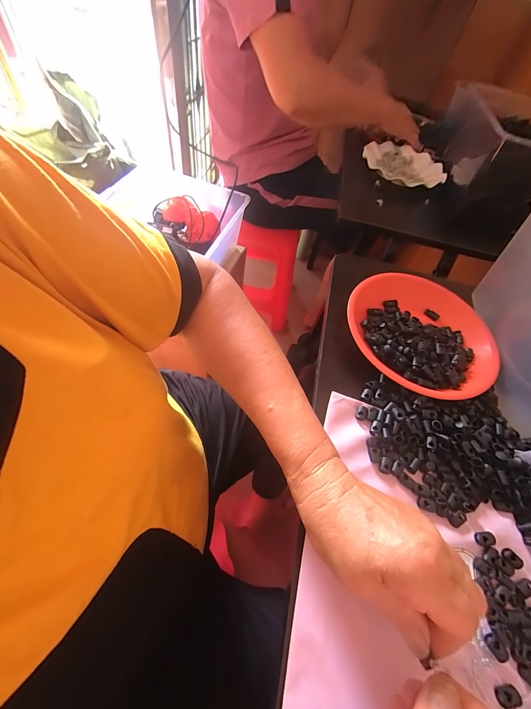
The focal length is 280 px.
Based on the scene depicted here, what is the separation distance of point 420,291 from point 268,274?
116.4 cm

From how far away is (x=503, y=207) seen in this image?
0.539 metres

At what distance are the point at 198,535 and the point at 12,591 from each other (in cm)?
17.7

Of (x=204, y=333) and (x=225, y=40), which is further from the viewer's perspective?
(x=225, y=40)

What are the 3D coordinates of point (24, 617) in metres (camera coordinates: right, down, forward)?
(-0.117, 0.128, 0.137)

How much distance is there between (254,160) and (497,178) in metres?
0.536

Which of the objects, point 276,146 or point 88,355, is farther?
point 276,146

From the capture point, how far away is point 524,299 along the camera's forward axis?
396 millimetres

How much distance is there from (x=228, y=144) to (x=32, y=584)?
0.883 m

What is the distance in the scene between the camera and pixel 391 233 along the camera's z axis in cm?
53.0

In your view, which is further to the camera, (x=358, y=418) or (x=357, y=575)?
(x=358, y=418)

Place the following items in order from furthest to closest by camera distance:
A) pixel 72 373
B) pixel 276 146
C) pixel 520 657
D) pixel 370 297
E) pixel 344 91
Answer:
pixel 276 146 → pixel 344 91 → pixel 370 297 → pixel 520 657 → pixel 72 373

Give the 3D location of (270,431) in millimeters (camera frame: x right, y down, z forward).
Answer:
(4, 63, 231)

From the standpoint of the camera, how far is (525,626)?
0.227m

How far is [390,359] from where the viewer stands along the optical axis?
34.5 cm

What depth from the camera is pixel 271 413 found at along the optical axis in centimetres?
23.2

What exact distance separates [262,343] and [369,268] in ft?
1.007

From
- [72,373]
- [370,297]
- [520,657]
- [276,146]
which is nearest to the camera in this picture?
[72,373]

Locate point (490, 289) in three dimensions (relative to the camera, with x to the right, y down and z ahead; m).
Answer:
(0.341, -0.099, 0.428)

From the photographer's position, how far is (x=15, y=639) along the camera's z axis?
0.133 metres

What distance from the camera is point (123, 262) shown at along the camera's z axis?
204mm

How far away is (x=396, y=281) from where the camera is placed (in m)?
0.414

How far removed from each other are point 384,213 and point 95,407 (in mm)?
690
